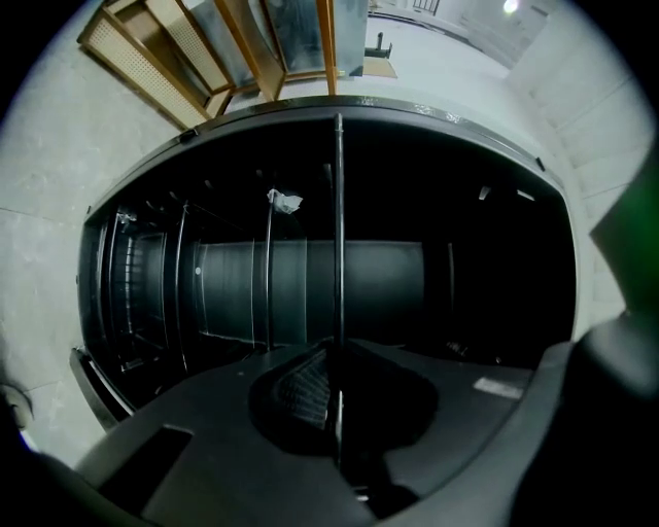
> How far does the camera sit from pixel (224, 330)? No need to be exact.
37 centimeters.
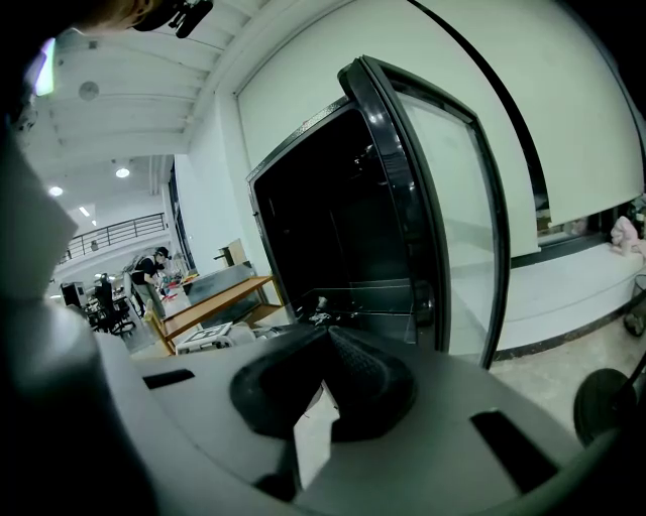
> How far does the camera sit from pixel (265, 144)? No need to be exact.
101 centimeters.
